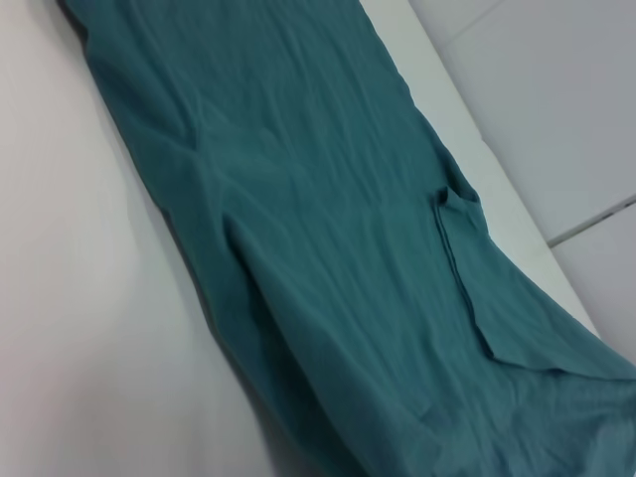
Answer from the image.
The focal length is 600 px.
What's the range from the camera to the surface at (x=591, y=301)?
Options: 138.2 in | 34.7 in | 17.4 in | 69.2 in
34.7 in
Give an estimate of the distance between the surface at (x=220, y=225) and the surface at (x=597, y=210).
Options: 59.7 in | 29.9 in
29.9 in
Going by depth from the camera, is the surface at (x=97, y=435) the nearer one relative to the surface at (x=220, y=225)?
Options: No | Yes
Yes
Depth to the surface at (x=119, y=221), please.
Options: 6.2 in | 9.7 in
9.7 in
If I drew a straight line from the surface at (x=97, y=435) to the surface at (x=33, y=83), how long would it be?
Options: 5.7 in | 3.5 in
5.7 in
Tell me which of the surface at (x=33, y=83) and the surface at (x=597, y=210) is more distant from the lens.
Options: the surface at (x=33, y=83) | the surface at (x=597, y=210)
the surface at (x=597, y=210)
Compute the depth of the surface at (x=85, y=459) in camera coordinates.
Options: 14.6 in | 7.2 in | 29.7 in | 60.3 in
7.2 in
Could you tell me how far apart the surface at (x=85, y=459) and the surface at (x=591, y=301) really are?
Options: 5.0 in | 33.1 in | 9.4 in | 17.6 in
33.1 in
